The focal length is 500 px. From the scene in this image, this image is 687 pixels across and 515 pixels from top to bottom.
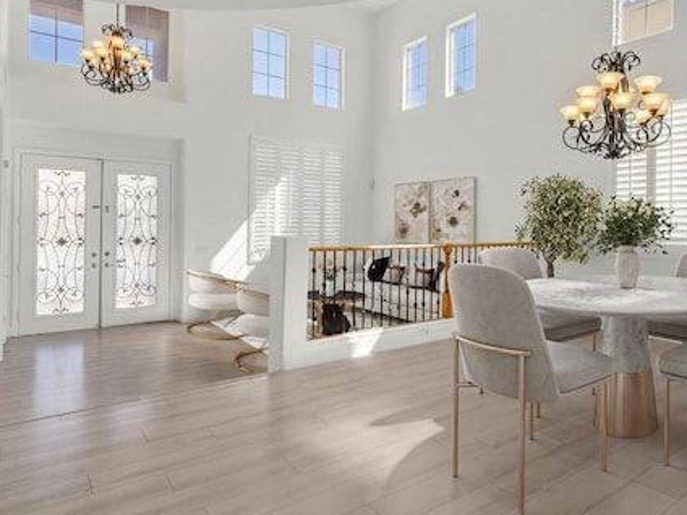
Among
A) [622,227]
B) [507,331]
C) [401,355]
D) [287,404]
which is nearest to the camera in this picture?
[507,331]

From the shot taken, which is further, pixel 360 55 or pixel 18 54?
pixel 360 55

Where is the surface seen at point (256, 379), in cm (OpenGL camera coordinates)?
(-66, -95, -413)

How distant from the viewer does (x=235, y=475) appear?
2.61 m

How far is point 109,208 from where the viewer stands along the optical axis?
23.0 feet

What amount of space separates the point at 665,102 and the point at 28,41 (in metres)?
7.12

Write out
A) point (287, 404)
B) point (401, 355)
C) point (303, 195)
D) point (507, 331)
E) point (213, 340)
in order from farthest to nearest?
1. point (303, 195)
2. point (213, 340)
3. point (401, 355)
4. point (287, 404)
5. point (507, 331)

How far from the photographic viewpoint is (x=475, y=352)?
94.7 inches

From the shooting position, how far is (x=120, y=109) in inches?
268

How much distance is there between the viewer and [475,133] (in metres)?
7.05

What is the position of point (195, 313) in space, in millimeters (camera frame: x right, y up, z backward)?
(-2056, -768, -7463)

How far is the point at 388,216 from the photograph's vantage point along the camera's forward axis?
8794 millimetres

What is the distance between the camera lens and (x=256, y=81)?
7911 mm

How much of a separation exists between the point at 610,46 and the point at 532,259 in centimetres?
310

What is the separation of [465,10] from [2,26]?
18.7 ft

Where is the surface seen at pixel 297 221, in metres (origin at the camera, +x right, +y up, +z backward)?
(-0.72, 0.62, -8.35)

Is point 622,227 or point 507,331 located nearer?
point 507,331

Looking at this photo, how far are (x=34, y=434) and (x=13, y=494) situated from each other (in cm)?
75

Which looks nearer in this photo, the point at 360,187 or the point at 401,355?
the point at 401,355

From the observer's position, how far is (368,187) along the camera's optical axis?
904 centimetres

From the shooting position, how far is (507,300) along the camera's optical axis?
215 cm

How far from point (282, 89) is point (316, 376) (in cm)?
546

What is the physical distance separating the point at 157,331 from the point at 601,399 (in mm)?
5716
